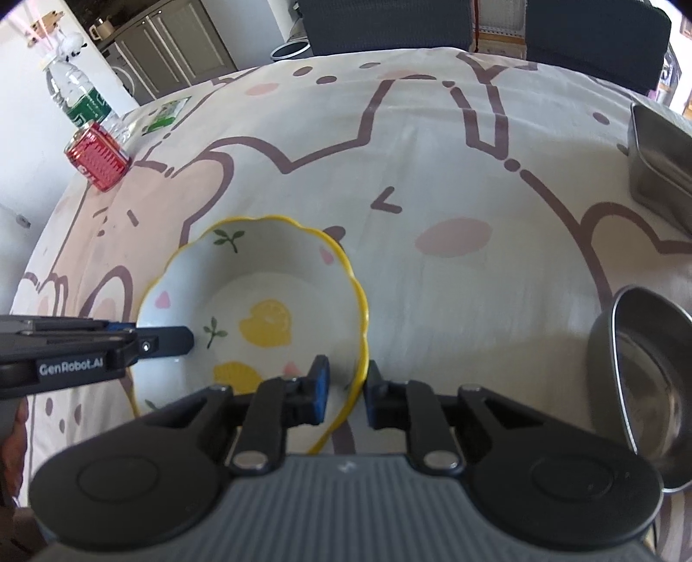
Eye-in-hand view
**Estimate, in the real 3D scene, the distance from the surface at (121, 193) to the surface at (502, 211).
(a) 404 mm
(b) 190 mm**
a

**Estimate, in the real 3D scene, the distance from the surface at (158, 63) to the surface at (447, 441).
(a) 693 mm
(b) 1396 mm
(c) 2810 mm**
c

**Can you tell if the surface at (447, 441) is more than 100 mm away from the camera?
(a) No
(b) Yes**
a

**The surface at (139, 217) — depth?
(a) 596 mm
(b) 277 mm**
b

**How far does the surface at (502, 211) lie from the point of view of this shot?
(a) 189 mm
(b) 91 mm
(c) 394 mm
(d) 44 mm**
a

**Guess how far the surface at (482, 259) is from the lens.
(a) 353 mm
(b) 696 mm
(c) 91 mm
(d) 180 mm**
d

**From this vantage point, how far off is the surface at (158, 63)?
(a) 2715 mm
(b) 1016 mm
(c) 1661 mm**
c

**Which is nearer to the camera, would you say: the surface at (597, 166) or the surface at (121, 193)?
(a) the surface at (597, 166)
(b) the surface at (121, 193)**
a

